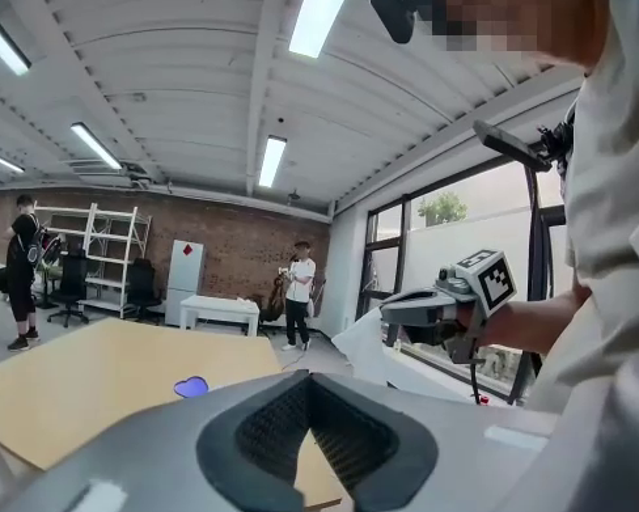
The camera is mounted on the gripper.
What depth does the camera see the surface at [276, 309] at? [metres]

The camera is 3.718 metres from the surface at [276, 309].

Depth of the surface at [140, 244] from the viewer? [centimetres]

Approximately 311.7 centimetres.

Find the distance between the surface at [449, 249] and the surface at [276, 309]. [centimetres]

Around 308.9 centimetres, point to point.

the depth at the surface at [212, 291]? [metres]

3.758 metres or so.

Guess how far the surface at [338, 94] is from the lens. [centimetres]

I'd say 170.3 centimetres.

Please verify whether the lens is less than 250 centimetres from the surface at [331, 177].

no

